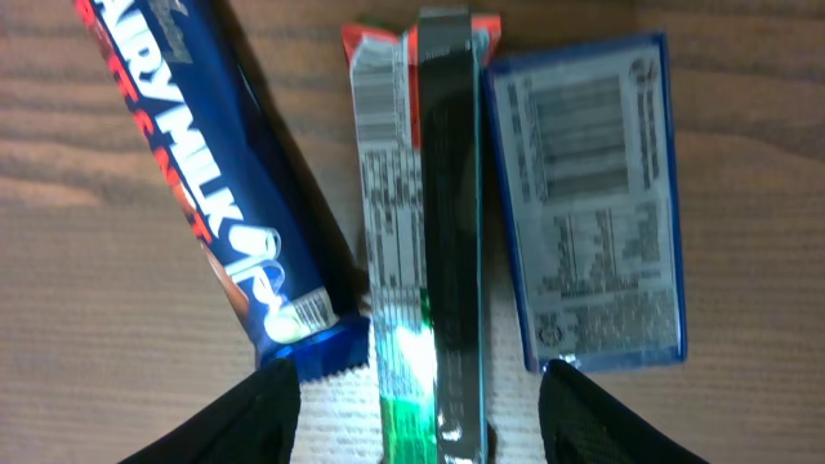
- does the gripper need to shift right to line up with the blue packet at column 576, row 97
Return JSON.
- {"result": true}
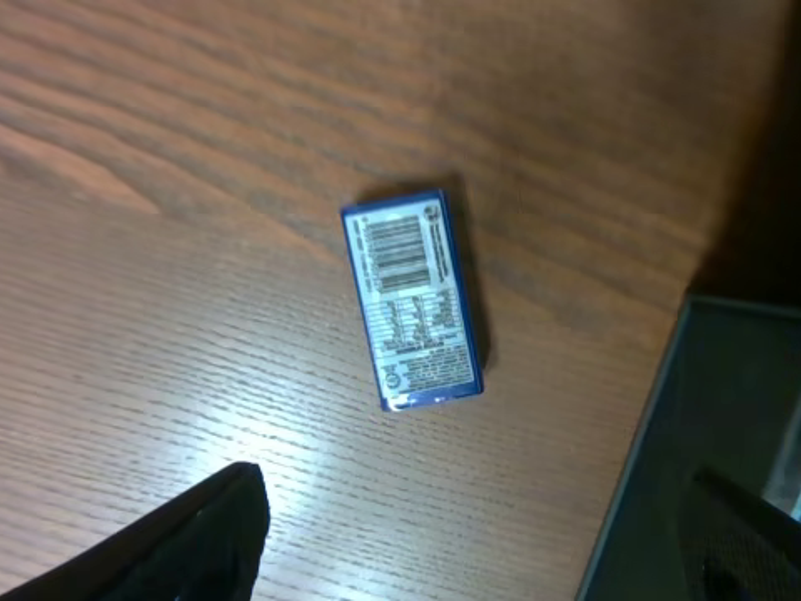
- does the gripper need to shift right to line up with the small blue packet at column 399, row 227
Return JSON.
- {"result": false}
